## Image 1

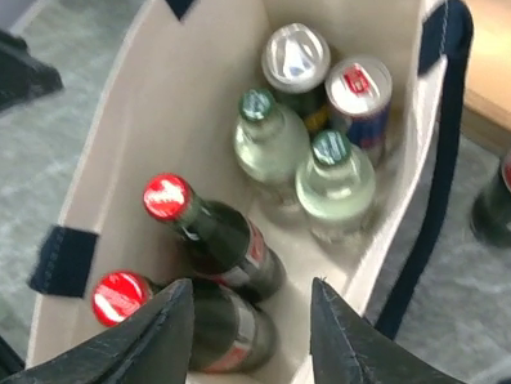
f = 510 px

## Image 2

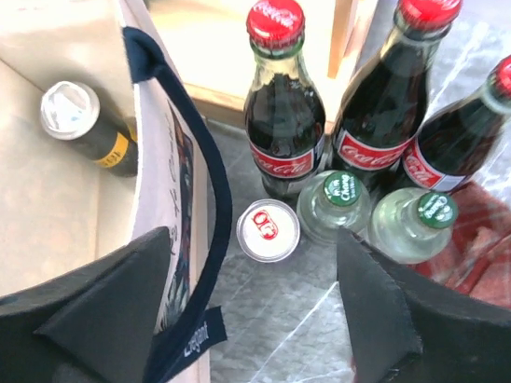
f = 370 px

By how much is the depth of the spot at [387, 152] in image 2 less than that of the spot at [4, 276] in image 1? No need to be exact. 29 centimeters
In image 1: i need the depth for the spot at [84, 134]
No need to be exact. 61 centimeters
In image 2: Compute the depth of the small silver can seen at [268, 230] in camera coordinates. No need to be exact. 30 centimeters
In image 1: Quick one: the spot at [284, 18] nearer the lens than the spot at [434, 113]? No
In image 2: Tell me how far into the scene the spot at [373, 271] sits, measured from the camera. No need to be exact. 10 centimeters
